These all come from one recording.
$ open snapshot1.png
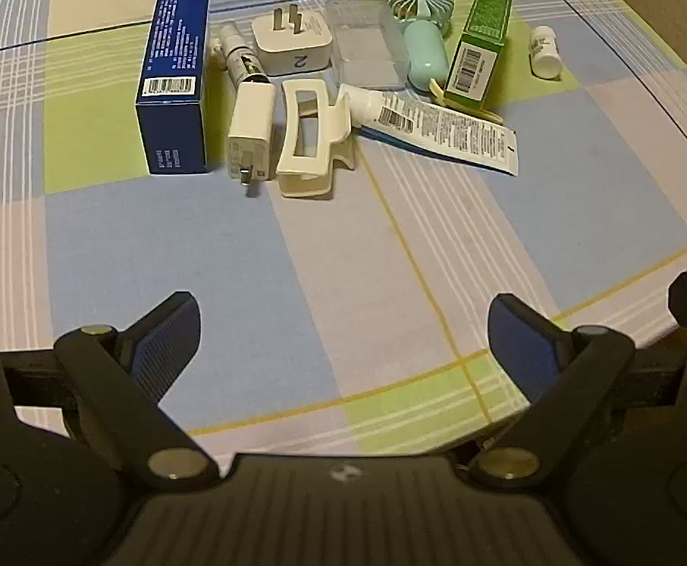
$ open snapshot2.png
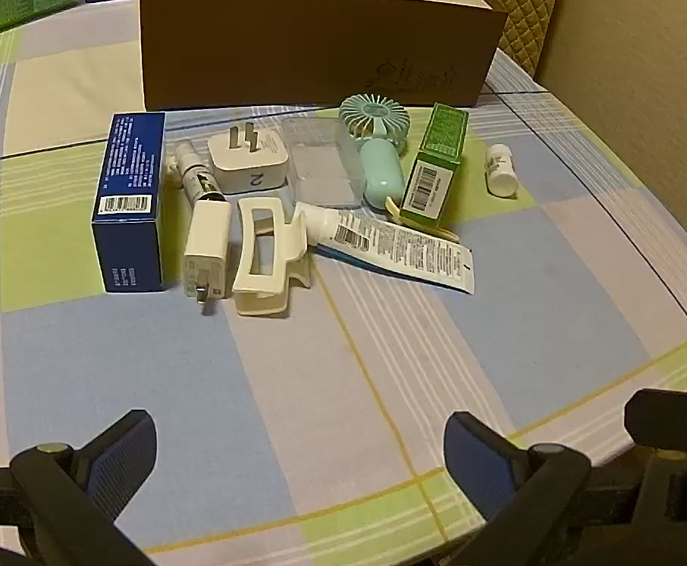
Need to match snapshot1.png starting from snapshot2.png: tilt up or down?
Down
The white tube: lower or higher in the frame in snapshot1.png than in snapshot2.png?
Higher
